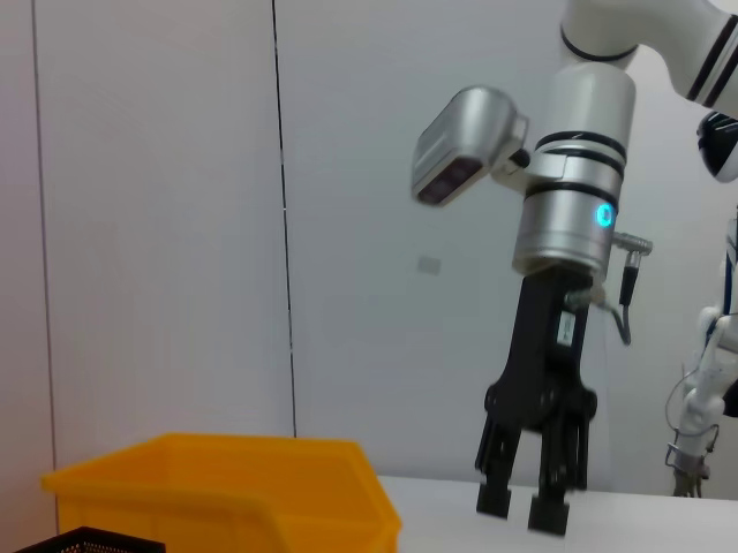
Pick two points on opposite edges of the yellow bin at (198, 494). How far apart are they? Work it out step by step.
Physical size ≈ 23.1 cm
Opposite edges: (55, 493), (384, 493)
Apparent size = 384 - 55 = 329 px
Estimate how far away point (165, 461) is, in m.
0.595
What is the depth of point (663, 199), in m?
2.204
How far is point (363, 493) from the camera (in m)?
0.533
